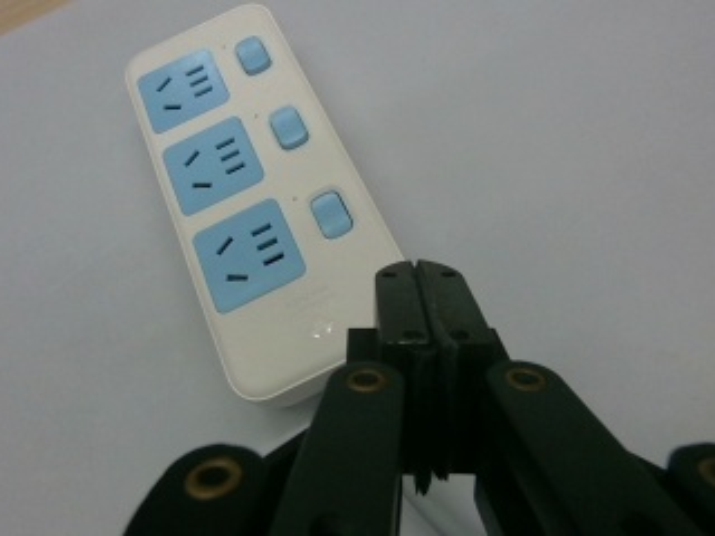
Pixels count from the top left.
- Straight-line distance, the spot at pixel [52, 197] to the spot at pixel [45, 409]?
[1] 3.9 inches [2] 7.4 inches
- 1
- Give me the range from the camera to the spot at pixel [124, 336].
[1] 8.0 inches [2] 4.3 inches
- 1
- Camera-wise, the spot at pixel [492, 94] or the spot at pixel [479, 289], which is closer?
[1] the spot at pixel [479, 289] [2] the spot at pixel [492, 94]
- 1
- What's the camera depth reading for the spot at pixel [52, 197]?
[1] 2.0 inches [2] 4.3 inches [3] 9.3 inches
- 3
